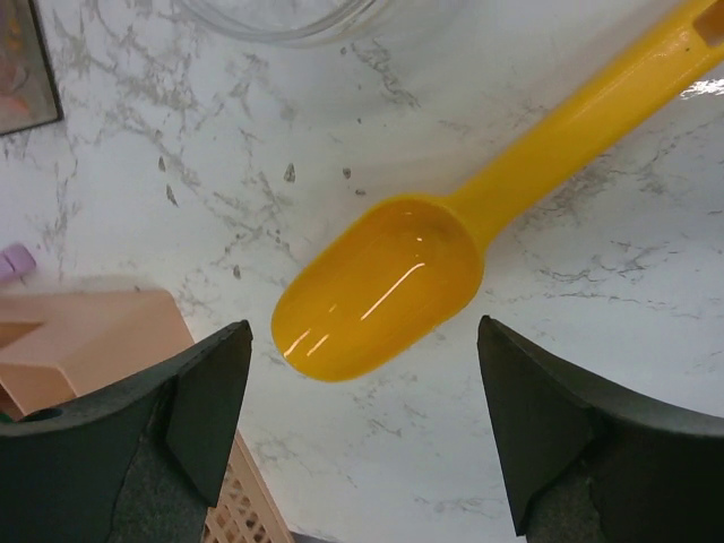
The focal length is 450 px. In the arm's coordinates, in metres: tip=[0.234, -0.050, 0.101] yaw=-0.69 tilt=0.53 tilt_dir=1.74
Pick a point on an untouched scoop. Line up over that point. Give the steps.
Untouched scoop: at (403, 270)
Where the gripper would land: (429, 237)
Offset right in the picture ≈ -0.010 m
Offset up in the picture ≈ -0.016 m
Picture right, in the arm's axes = (cos(yaw), sin(yaw)) = (cos(-0.69), sin(-0.69)) = (0.771, -0.637)
Picture up, in the arm's axes = (-sin(yaw), cos(yaw)) = (0.637, 0.771)
Move = offset right × picture right + offset up × picture up = -0.010 × (0.771, -0.637) + (-0.016) × (0.637, 0.771) = (-0.018, -0.006) m
Goal = tip + move = (0.234, -0.050) + (-0.018, -0.006) = (0.216, -0.056) m
Length of the move = √((-0.018)² + (-0.006)²) = 0.019 m
Lined up to begin with (within 0.02 m)? 0.019 < 0.02, so yes
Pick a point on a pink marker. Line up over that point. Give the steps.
Pink marker: at (16, 259)
Where the gripper would land: (429, 237)
Offset right in the picture ≈ -0.347 m
Offset up in the picture ≈ -0.084 m
Picture right, in the arm's axes = (cos(yaw), sin(yaw)) = (cos(-0.69), sin(-0.69)) = (0.771, -0.637)
Picture up, in the arm's axes = (-sin(yaw), cos(yaw)) = (0.637, 0.771)
Move = offset right × picture right + offset up × picture up = -0.347 × (0.771, -0.637) + (-0.084) × (0.637, 0.771) = (-0.321, 0.156) m
Goal = tip + move = (0.234, -0.050) + (-0.321, 0.156) = (-0.087, 0.106) m
Length of the move = √((-0.321)² + 0.156²) = 0.357 m
Lined up to begin with (within 0.02 m)? 0.357 ≥ 0.02, so no
